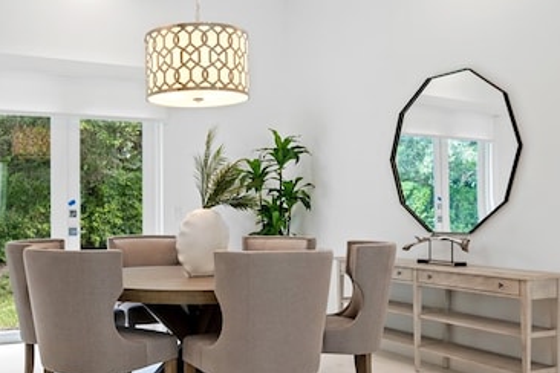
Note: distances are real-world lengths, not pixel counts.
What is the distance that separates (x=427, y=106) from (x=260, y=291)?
2.53 m

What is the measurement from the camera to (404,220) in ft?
15.3

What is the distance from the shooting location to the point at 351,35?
17.2 feet

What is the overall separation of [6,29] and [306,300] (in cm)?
346

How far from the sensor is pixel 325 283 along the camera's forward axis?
2563 mm

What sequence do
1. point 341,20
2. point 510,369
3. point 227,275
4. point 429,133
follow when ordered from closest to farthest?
point 227,275 → point 510,369 → point 429,133 → point 341,20

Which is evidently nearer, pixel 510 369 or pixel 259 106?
pixel 510 369

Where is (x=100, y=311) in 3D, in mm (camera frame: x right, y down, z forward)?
(-716, 497, 2507)

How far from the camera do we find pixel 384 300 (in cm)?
309

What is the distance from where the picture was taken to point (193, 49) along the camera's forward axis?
308cm

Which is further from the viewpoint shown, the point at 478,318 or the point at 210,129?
the point at 210,129

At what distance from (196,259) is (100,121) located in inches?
93.0

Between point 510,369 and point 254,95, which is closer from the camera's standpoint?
point 510,369

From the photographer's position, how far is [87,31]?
16.5 feet

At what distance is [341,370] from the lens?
4.07 m

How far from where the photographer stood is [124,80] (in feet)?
16.9

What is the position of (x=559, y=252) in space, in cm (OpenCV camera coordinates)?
(149, 36, 368)

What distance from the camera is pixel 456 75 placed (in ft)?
14.1

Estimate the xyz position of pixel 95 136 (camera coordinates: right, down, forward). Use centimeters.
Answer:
(-149, -40, 512)

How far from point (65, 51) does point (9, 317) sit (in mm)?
2101

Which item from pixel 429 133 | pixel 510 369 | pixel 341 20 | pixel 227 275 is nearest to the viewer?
pixel 227 275

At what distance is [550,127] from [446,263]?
38.8 inches

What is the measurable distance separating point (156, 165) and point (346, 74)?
67.8 inches
